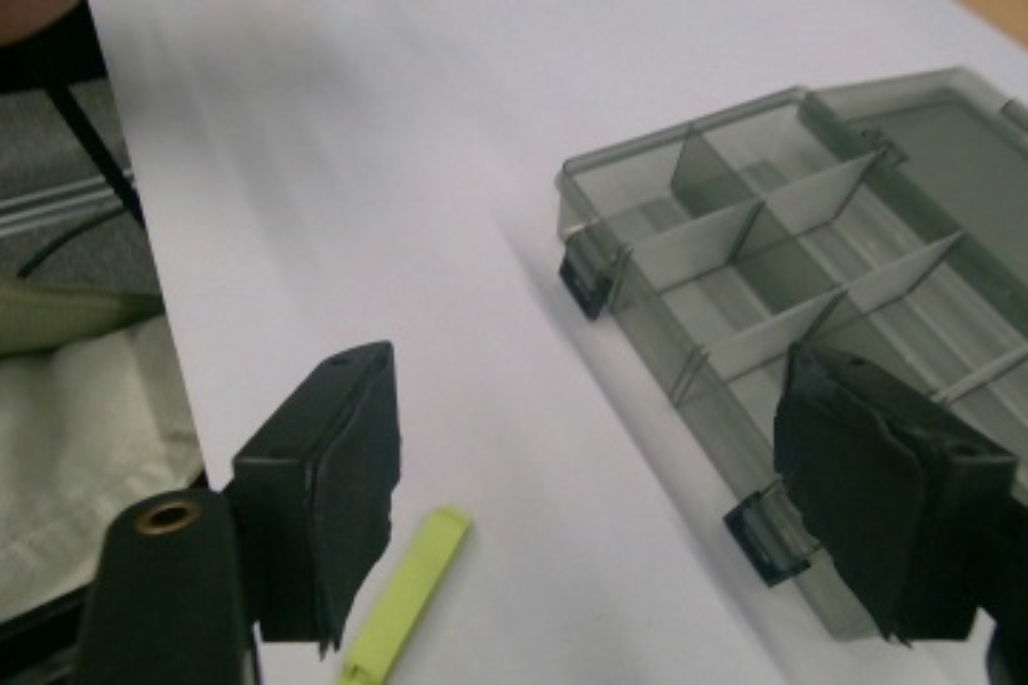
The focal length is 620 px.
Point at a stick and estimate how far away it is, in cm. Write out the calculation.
Location: (406, 592)
Opposite edges: (384, 589), (424, 611)
Size in pixels = √((424 − 384)² + (611 − 589)²) = 46 px
Real size ≈ 1.4 cm
Depth = focal length × real size / size in pixels = 620 × 1.4 / 46 = 18.9 cm
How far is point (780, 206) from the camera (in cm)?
26.0
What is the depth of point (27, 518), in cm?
21.5
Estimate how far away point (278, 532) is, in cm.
6.9
